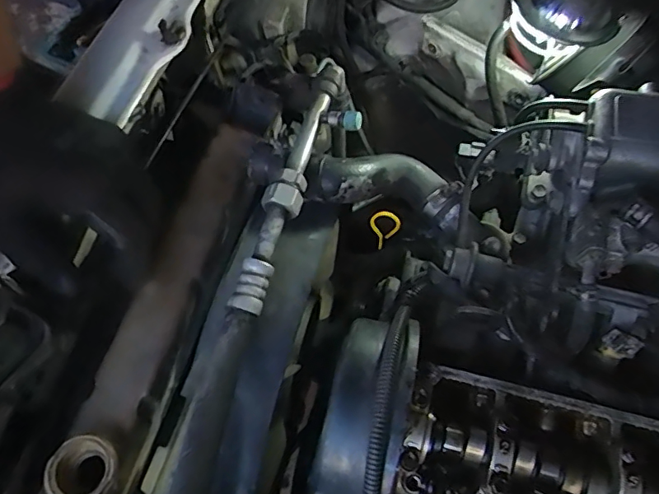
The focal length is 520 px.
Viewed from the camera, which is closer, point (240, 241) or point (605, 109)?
point (605, 109)

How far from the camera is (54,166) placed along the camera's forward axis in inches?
12.29

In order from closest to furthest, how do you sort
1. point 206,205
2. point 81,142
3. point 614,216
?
1. point 81,142
2. point 614,216
3. point 206,205

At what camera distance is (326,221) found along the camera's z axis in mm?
453

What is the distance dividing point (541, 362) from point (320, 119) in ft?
0.856

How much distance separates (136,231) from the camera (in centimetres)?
34.3

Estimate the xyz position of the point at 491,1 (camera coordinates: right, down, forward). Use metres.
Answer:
(0.186, -0.282, 0.592)

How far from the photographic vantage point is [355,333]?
357 mm

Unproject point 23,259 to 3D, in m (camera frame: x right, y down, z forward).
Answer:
(-0.188, 0.008, 0.317)

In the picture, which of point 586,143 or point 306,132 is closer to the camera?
point 586,143

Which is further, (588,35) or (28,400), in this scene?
(588,35)

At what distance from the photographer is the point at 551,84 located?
1.608 feet

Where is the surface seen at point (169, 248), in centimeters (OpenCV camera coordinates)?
(-12.5, 0.1, 40.3)

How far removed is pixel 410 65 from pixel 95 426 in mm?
501

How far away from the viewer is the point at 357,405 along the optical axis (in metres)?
0.319

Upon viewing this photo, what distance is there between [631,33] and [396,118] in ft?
0.959

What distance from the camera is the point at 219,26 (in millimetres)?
521

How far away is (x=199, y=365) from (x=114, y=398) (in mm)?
65

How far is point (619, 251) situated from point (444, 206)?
6.14 inches

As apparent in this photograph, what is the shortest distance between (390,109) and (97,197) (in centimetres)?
43.8

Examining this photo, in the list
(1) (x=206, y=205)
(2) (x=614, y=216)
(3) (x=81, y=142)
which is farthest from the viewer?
(1) (x=206, y=205)

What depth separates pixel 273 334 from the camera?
15.65 inches

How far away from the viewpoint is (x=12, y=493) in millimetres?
519
